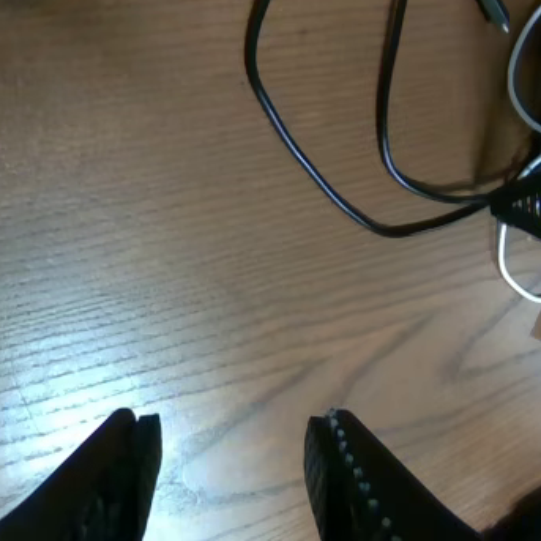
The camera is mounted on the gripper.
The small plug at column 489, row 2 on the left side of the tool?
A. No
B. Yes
A.
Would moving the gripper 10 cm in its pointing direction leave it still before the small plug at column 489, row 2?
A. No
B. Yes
B.
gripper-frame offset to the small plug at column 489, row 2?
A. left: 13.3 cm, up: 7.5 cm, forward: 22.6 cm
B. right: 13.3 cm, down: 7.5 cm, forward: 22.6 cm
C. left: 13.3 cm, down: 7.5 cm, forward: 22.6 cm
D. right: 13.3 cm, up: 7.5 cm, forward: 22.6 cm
D.
